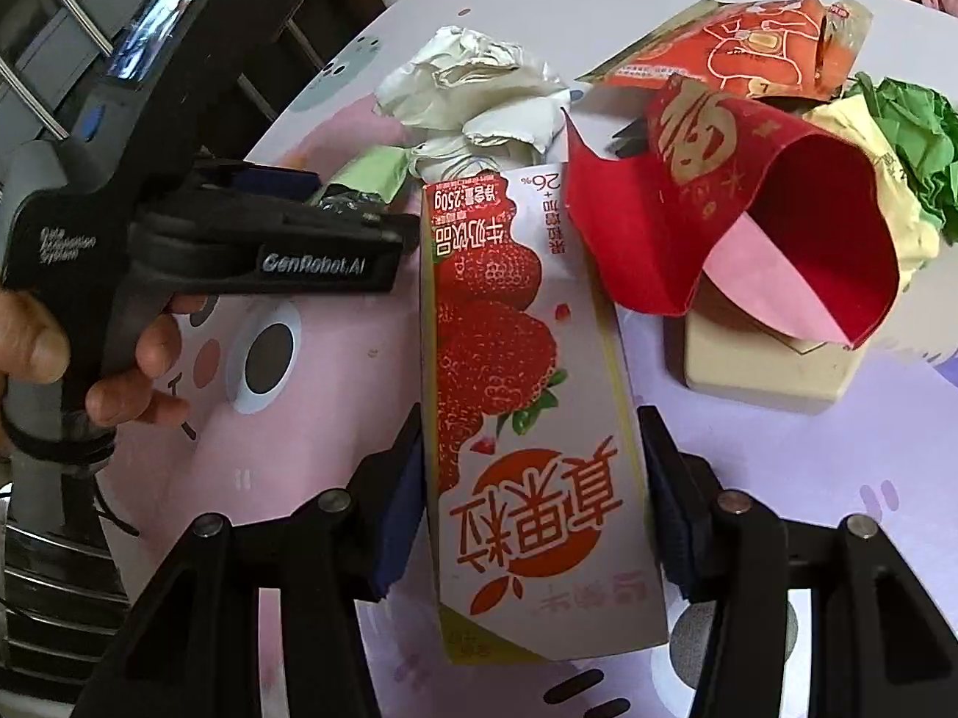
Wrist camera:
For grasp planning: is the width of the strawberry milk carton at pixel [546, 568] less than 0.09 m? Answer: Yes
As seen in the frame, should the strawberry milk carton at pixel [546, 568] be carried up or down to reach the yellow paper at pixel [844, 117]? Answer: up
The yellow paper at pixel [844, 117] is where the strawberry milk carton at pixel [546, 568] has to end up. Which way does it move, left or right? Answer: right
